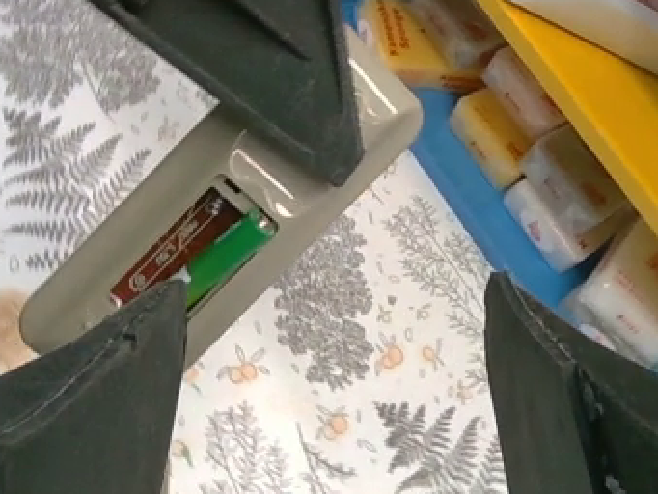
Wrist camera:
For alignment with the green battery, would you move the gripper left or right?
left
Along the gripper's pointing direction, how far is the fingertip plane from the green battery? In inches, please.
2.0
